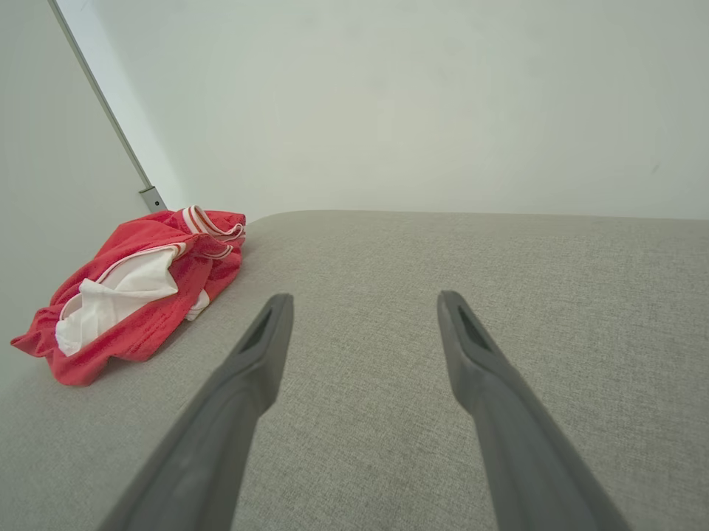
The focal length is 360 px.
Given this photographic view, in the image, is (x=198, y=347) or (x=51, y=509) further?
(x=198, y=347)

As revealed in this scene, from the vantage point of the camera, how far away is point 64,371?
0.335 m

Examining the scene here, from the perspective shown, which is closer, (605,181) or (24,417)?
(24,417)

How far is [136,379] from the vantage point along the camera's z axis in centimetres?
31.6

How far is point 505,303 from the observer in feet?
0.824

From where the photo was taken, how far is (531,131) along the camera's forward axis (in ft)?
1.683

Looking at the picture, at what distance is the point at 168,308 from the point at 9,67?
3.066 ft

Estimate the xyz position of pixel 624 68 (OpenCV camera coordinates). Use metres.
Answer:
(0.322, -0.236, 0.420)

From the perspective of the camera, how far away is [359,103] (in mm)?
653

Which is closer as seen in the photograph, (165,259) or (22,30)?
(165,259)

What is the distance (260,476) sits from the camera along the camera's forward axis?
0.200m

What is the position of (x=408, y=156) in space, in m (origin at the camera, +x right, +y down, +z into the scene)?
(0.095, -0.191, 0.646)

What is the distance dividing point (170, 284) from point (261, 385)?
30.0cm

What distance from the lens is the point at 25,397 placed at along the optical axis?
1.173 feet

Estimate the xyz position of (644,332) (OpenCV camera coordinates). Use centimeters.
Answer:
(16.9, 3.9, 19.6)

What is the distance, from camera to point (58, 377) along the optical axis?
1.106 feet

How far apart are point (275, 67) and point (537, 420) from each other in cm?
79.0

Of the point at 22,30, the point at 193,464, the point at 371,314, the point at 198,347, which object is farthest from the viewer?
the point at 22,30

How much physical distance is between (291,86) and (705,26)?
611 millimetres

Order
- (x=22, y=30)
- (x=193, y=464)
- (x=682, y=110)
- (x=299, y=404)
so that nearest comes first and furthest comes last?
(x=193, y=464), (x=299, y=404), (x=682, y=110), (x=22, y=30)

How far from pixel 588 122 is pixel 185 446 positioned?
1.875ft

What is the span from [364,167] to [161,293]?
1.537ft

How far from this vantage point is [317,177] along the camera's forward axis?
79.3 cm
